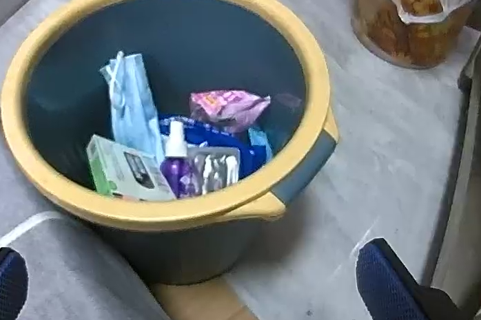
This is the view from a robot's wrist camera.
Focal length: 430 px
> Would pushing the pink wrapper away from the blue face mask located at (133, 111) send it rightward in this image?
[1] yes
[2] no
1
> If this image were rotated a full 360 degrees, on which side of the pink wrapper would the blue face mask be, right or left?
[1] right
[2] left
2
